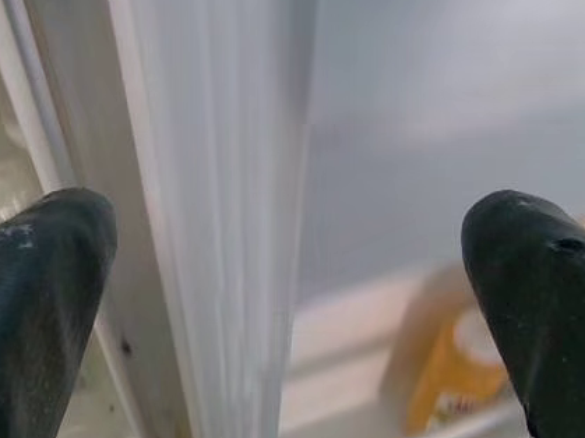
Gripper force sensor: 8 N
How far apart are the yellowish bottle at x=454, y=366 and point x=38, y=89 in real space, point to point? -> roughly 33.0 cm
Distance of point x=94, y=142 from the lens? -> roughly 20.8 cm
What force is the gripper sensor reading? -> 8 N
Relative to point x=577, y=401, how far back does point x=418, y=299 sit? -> roughly 32.0 cm
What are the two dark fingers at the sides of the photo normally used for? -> They are gripper fingers, used for grasping and holding objects.
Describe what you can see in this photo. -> Two dark gripper fingers reach in from the left and right sides. Between them is a blurry, pale ridged strip running up and down, which looks like the edge or seal of a door. To the right is a smooth white surface, with a yellow-orange container that has a white top near the bottom.
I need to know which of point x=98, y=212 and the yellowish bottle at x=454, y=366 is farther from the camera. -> the yellowish bottle at x=454, y=366
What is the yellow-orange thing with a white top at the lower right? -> It looks like a bottle, with a label on its front.
